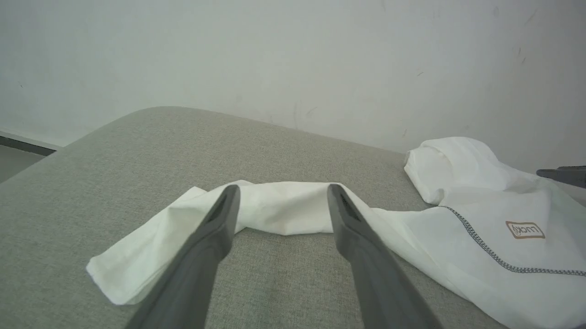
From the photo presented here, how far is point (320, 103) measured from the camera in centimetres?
52.3

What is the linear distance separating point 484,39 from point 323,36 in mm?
299

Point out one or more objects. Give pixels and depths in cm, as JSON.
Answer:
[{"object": "sleeve", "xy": [279, 205], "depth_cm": 18.5}, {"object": "pale wall", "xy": [293, 55], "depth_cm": 47.2}]

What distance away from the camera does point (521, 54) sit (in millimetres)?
403

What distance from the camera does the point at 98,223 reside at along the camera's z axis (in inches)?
7.40

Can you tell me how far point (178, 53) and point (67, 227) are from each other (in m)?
0.444

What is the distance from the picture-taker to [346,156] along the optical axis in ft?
1.128

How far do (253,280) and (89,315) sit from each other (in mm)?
108

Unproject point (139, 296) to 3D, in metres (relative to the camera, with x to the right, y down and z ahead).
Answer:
(-0.102, 0.092, 0.148)

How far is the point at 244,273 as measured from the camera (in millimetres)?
172

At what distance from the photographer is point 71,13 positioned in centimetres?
47.8

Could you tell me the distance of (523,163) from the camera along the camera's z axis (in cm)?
52.5

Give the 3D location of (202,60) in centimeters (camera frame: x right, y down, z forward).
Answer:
(-20.1, -22.8, 50.5)

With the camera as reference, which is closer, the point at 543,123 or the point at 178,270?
the point at 178,270

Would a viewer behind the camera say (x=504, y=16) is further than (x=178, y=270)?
Yes

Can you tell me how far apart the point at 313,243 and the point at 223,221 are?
13.5cm

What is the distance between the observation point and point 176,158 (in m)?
0.277

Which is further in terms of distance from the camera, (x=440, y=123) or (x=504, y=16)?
(x=440, y=123)
